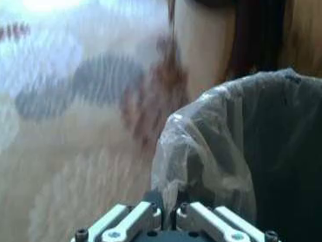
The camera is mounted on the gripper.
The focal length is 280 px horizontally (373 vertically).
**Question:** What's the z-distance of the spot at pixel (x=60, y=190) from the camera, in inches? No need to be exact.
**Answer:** about 37 inches

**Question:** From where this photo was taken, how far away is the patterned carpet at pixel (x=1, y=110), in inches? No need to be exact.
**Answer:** about 46 inches

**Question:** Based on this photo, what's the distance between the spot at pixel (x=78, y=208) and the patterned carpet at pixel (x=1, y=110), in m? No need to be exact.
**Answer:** about 0.56 metres

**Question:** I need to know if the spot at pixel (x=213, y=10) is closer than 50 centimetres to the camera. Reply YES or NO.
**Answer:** NO

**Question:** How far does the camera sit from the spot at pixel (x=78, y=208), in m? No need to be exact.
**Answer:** about 0.91 metres

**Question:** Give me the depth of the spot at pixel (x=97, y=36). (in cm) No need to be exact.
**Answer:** about 163 centimetres

